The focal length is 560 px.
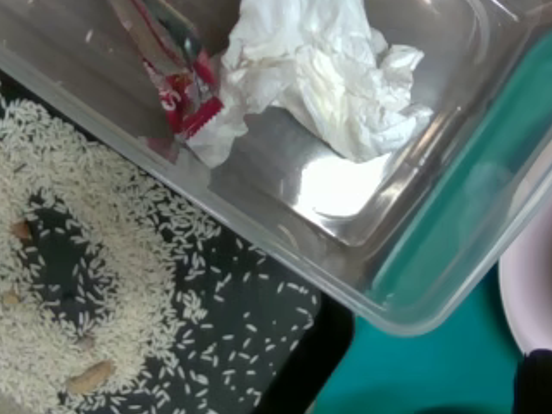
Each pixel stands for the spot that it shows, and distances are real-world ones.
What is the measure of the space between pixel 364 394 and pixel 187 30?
0.23 metres

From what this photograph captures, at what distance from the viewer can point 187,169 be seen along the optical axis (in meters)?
0.26

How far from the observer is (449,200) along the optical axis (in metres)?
0.30

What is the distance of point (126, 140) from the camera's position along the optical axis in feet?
0.69

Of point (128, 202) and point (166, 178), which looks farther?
point (128, 202)

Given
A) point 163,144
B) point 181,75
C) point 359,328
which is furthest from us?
point 359,328

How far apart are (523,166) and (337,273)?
0.11 metres

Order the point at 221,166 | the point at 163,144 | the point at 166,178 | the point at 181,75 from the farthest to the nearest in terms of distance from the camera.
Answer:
the point at 221,166
the point at 163,144
the point at 181,75
the point at 166,178

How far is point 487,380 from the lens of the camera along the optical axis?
33.7cm

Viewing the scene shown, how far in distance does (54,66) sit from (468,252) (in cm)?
21.6

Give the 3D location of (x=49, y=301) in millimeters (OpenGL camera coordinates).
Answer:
(-128, -53, -314)

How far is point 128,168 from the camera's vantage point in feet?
1.01

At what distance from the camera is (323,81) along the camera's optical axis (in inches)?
10.50

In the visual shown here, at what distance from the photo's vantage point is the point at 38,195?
1.000ft

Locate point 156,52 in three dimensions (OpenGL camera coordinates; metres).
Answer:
(-0.054, 0.069, -0.246)

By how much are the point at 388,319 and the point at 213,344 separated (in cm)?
13.4

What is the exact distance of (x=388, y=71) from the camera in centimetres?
28.0

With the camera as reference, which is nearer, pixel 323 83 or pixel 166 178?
pixel 166 178

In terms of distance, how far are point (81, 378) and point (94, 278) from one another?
0.06 metres

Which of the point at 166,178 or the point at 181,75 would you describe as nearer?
the point at 166,178

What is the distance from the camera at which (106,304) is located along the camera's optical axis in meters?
0.32

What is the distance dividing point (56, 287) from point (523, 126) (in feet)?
0.86

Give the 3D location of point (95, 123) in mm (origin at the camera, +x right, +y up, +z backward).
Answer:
(-68, 31, -205)
